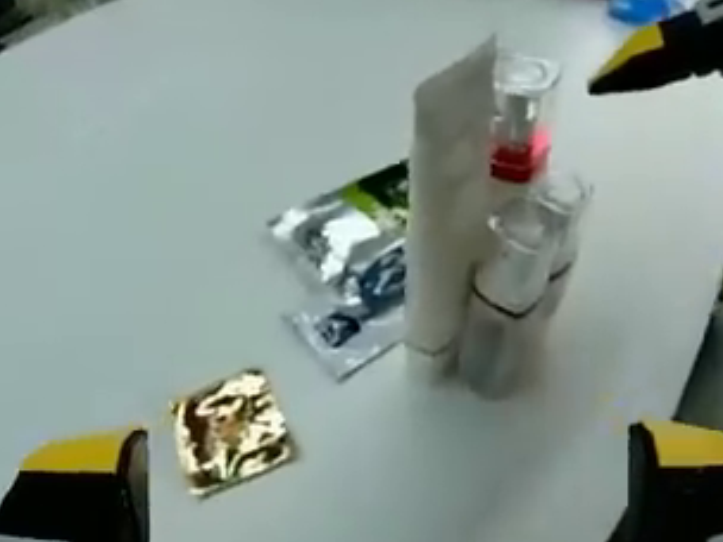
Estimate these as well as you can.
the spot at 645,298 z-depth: 31.5 centimeters
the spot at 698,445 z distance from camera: 8.9 centimeters
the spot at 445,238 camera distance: 19.8 centimeters
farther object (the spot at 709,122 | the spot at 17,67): the spot at 17,67
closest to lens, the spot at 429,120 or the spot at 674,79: the spot at 429,120
